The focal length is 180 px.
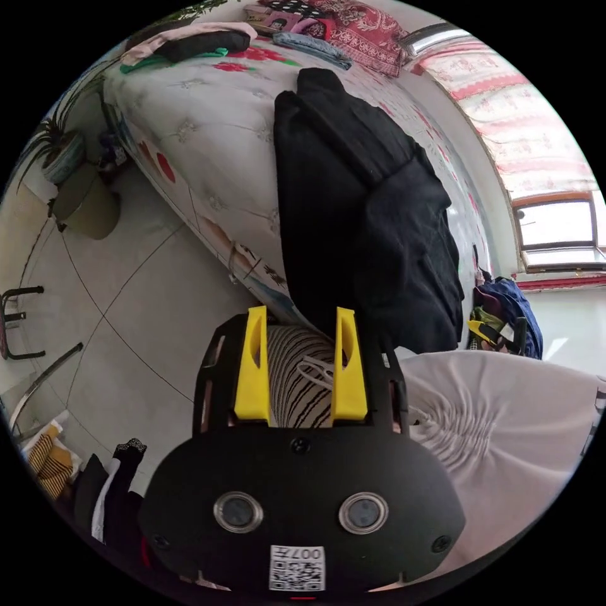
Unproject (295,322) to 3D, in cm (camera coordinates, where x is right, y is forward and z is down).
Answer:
(-2.8, 49.5, 4.2)

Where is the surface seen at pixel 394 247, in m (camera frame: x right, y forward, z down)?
(0.106, 0.188, -0.072)

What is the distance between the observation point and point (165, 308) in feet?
2.238

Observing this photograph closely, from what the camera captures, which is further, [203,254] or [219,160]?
[203,254]

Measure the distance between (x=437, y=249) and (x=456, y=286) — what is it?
0.426 feet

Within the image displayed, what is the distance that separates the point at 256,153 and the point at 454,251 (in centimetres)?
49.1

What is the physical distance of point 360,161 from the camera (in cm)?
18.6

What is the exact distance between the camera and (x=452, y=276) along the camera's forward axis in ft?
1.104

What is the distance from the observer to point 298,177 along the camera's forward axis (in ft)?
0.489

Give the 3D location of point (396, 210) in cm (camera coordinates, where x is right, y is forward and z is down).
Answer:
(13.0, 21.3, -14.0)

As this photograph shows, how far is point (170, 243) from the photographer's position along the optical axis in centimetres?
69.3

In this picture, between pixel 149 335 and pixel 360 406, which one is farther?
pixel 149 335

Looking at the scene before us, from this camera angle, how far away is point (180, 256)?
2.361ft

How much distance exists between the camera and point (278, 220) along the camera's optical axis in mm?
165

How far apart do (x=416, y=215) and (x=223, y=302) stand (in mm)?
839

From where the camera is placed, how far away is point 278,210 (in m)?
0.156

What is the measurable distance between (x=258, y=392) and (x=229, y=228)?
0.239 meters

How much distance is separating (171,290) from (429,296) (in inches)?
37.79

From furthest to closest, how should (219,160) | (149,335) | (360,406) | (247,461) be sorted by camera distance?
1. (149,335)
2. (219,160)
3. (360,406)
4. (247,461)

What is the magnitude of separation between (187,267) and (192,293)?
5.20 inches

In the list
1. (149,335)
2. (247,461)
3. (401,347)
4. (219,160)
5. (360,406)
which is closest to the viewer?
(247,461)

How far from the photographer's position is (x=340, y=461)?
4.2 centimetres

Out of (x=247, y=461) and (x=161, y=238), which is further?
(x=161, y=238)
